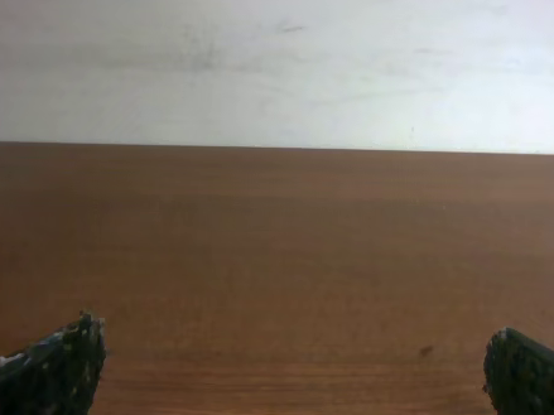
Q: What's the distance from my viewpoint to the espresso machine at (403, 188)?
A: I'd need a view that shows the espresso machine, and this one doesn't.
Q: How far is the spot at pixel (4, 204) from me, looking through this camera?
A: 502 millimeters.
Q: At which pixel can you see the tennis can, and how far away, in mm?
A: I'd need a view that shows the tennis can, and this one doesn't.
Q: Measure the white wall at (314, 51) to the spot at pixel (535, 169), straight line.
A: 352 millimeters.
